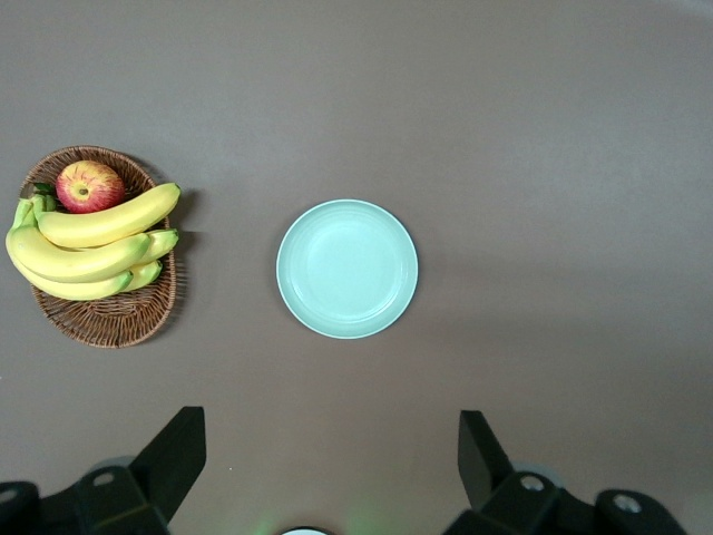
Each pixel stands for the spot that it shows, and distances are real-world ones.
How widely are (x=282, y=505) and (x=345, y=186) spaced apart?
0.514 meters

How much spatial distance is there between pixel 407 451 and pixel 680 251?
0.512 meters

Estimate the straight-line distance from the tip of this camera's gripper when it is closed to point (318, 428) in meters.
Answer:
0.541

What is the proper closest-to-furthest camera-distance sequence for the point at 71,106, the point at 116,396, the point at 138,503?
the point at 138,503 < the point at 71,106 < the point at 116,396

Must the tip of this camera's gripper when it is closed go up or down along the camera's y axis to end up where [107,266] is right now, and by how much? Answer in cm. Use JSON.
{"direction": "up", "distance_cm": 6.9}

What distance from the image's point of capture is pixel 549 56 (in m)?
0.587

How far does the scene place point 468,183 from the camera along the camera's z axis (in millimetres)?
614

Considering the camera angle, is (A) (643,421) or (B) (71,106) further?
(A) (643,421)

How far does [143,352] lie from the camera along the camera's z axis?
25.49 inches

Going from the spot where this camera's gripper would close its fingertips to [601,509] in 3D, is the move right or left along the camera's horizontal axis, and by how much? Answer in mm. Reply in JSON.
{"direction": "right", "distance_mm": 65}

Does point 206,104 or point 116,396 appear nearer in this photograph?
point 206,104

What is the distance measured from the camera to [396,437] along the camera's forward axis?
0.675 meters

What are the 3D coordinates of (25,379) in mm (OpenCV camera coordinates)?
(-509, 163, 650)

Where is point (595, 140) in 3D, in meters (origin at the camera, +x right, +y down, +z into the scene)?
(0.333, -0.186, 0.607)

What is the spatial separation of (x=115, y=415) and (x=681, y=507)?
91.6cm

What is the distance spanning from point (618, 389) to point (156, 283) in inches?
28.27

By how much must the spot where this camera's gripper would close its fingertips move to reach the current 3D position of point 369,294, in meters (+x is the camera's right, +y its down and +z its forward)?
(0.024, -0.029, 0.468)

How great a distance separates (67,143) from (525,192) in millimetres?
648

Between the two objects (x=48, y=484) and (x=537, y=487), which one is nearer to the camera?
(x=537, y=487)

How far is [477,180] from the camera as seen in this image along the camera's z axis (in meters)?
0.613

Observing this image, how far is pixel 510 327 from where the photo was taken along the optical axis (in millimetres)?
649

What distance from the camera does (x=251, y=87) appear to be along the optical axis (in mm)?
587

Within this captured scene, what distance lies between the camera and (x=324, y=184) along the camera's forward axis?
61.2cm

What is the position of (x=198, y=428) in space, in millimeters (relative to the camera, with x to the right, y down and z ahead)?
(-54, 53, 145)

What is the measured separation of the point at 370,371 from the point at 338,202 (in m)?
0.259

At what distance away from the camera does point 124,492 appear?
9.9 cm

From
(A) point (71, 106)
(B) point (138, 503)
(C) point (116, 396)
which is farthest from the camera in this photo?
(C) point (116, 396)
